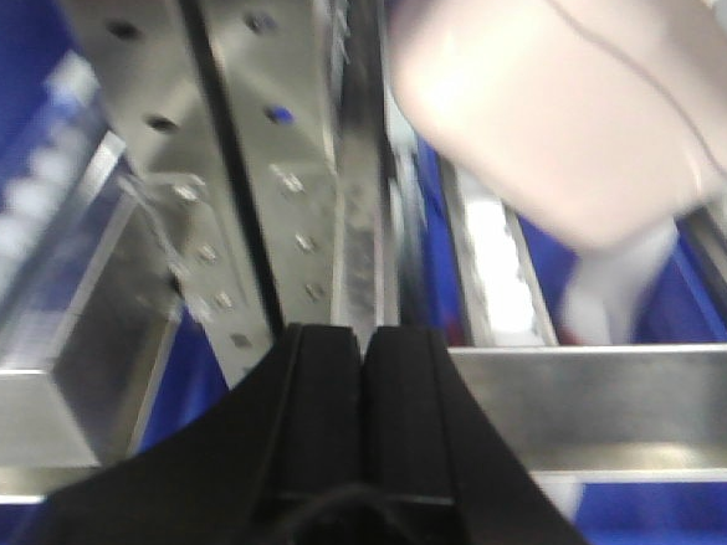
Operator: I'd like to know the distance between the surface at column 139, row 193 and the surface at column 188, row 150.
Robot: Approx. 4 cm
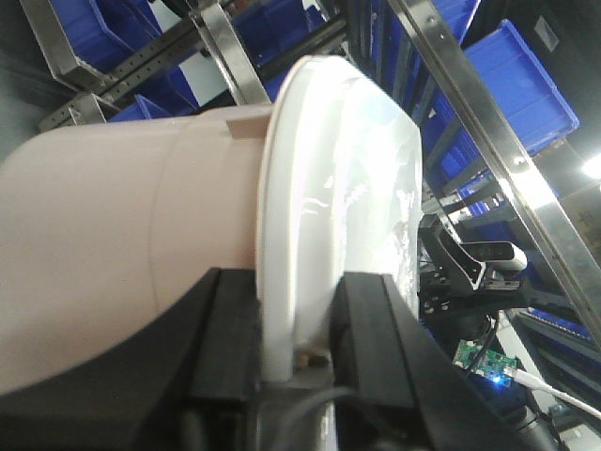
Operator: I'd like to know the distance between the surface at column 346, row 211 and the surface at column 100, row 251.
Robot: Approx. 7 cm
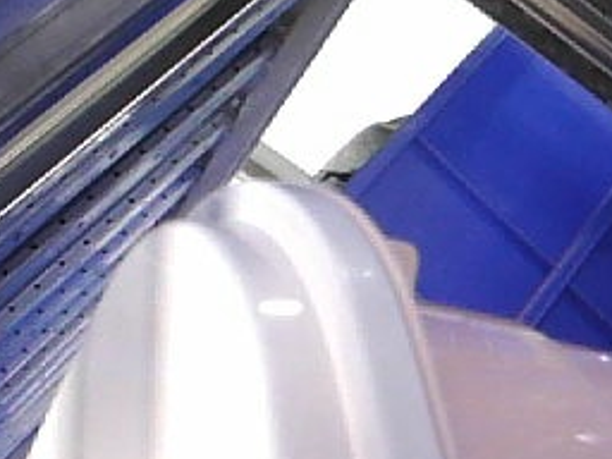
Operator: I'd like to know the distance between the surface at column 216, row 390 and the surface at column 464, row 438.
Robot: Approx. 3 cm
